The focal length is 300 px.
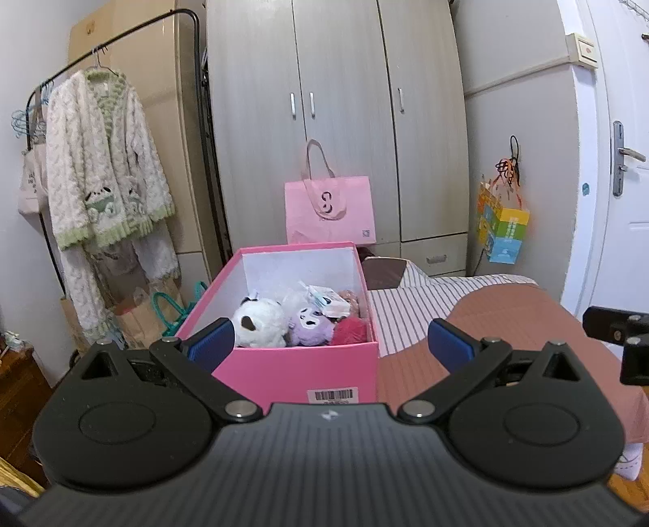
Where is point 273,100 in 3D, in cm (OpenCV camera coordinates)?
(-20.5, -56.1, 102.7)

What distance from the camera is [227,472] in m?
0.04

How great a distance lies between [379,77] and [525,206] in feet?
2.38

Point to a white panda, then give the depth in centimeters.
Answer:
(258, 322), 34.0 centimeters

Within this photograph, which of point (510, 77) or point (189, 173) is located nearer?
point (510, 77)

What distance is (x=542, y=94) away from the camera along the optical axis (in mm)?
642

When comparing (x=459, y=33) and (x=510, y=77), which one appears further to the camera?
(x=459, y=33)

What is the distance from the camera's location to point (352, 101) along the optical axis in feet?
3.48

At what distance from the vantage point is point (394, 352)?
397 mm

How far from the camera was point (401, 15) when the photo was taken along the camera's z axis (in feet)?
3.11

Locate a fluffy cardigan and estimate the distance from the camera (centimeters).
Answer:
[101,170], 77.6 centimeters

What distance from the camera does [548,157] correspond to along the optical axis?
692 millimetres

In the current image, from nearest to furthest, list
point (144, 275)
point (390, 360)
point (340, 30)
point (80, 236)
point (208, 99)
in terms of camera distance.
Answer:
point (390, 360) < point (80, 236) < point (340, 30) < point (208, 99) < point (144, 275)

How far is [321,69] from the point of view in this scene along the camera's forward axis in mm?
1006

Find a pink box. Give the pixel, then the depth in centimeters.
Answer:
[300, 369], 25.9 centimeters

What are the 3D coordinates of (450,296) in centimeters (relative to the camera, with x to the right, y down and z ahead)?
(22.4, 8.5, 52.1)

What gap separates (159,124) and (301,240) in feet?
2.66

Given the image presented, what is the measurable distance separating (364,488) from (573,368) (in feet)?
0.25

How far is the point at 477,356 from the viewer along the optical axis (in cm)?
8.0

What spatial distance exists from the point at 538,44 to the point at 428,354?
35.89 inches
